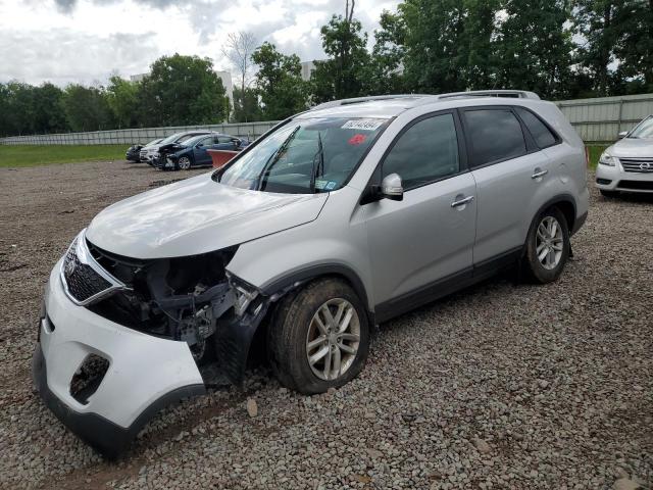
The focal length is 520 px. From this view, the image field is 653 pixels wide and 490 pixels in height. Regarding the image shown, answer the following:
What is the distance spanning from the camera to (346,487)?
2471 mm

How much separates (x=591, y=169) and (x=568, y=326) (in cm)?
1199

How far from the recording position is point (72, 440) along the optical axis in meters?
2.89

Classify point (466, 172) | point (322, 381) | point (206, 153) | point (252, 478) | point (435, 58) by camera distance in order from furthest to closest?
point (435, 58) > point (206, 153) > point (466, 172) > point (322, 381) > point (252, 478)

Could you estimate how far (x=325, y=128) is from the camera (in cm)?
404

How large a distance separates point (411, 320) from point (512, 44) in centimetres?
3106

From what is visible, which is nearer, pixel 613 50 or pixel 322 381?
pixel 322 381

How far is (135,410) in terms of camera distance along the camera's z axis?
98.3 inches

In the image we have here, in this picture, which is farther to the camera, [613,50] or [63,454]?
[613,50]

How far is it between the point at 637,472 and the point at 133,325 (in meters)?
2.69

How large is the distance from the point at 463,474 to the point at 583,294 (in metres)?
2.84

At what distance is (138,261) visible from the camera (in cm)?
285

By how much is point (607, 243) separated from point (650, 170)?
299 cm

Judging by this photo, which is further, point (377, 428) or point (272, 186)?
point (272, 186)

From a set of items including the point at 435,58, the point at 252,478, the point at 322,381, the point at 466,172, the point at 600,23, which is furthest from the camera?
the point at 435,58

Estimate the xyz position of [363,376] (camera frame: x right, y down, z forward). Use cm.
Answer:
(25, 87, 345)

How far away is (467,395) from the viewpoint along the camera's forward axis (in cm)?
319

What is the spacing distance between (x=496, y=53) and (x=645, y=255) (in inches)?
1130

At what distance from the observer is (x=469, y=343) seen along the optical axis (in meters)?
3.88

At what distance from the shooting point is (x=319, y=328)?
10.3 feet

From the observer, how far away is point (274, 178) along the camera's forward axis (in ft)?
12.3

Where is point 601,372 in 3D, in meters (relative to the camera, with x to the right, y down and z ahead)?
(1.81, 0.84, 3.42)

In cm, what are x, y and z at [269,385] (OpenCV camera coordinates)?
(-37, 91, 336)
